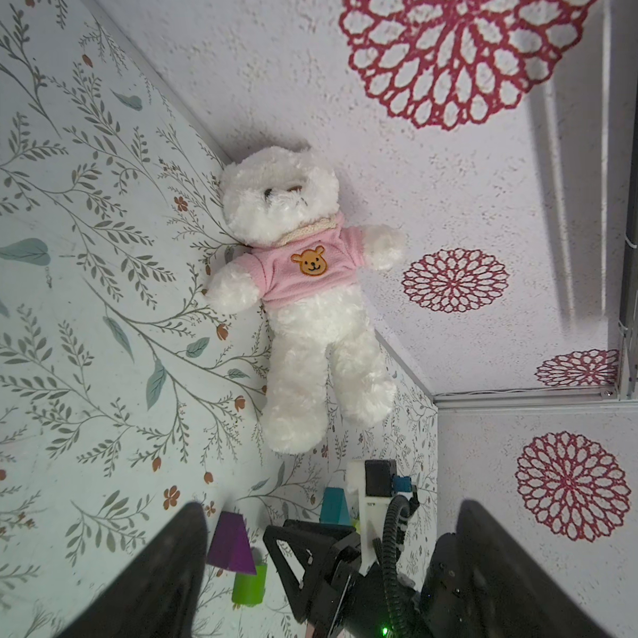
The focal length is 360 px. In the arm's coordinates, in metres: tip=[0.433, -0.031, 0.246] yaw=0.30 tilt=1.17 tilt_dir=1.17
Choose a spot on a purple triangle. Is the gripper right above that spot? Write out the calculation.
Purple triangle: pixel (228, 554)
Going straight down, the gripper lands at: (337, 517)
Offset right in the picture ≈ 0.160 m, ignoring height (the point only appears left of the landing spot because of the viewpoint)
Offset up in the picture ≈ -0.071 m
Picture right, in the arm's axes = (cos(yaw), sin(yaw)) = (cos(0.30), sin(0.30)) = (0.955, 0.296)
Picture up, in the arm's axes = (-sin(yaw), cos(yaw)) = (-0.296, 0.955)
Move = offset right * picture right + offset up * picture up = 0.160 * (0.955, 0.296) + (-0.071) * (-0.296, 0.955) = (0.174, -0.020) m
New position = tip + move = (0.433, -0.031) + (0.174, -0.020) = (0.607, -0.051) m
Length of the move = sqrt(0.174^2 + (-0.020)^2) = 0.175 m
Lined up (within 0.02 m)? 0.175 >= 0.02, so no
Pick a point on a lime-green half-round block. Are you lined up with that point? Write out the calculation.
Lime-green half-round block: pixel (250, 586)
Going straight down, the gripper lands at: (337, 517)
Offset right in the picture ≈ 0.192 m, ignoring height (the point only appears left of the landing spot because of the viewpoint)
Offset up in the picture ≈ -0.102 m
Picture right, in the arm's axes = (cos(yaw), sin(yaw)) = (cos(0.30), sin(0.30)) = (0.955, 0.296)
Picture up, in the arm's axes = (-sin(yaw), cos(yaw)) = (-0.296, 0.955)
Move = offset right * picture right + offset up * picture up = 0.192 * (0.955, 0.296) + (-0.102) * (-0.296, 0.955) = (0.214, -0.041) m
New position = tip + move = (0.433, -0.031) + (0.214, -0.041) = (0.647, -0.072) m
Length of the move = sqrt(0.214^2 + (-0.041)^2) = 0.218 m
Lined up (within 0.02 m)? 0.218 >= 0.02, so no
